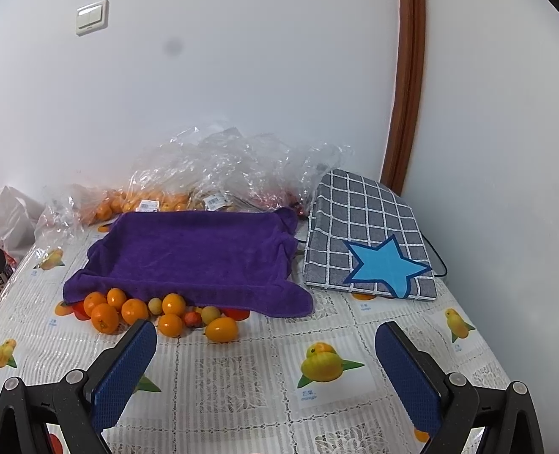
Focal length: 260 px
Can you estimate how far point (215, 370) is from point (312, 261) in centimetres?
23.0 cm

Is point (312, 261) in front of point (430, 368), as seen from the camera? Reply YES or NO.
NO

the depth at point (266, 371) in centimetres?
27.3 cm

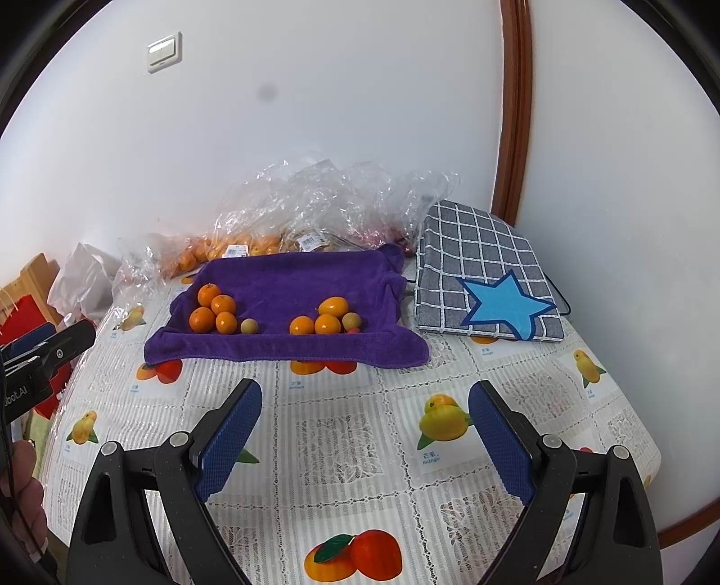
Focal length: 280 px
Can you estimate how far point (382, 411) is from point (492, 471) in centimetres?
13.6 cm

Is point (507, 99) in front of point (577, 435), as seen from the camera? Reply YES or NO.
NO

the depth at point (382, 411) in centimetres?
28.5 cm

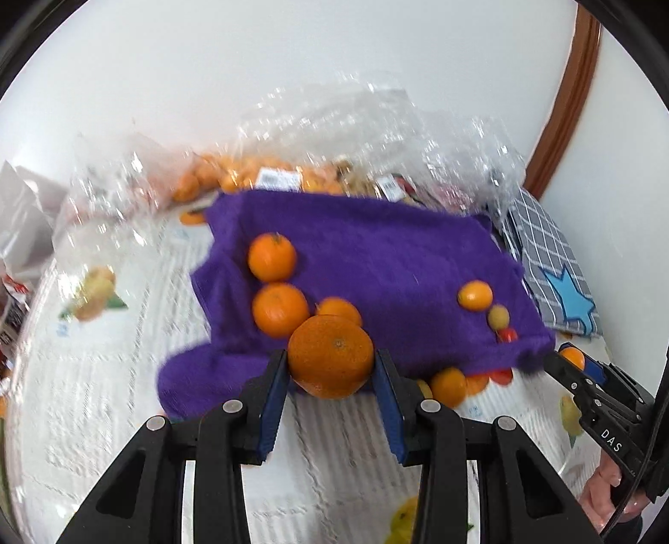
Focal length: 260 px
Can you estimate how far point (237, 168) is from point (483, 94) in centimetres?
49.2 cm

Is point (520, 126) in front of point (386, 243), as seen from the camera? Reply YES or NO.
NO

the depth at point (237, 168) in centimetres?
32.1 cm

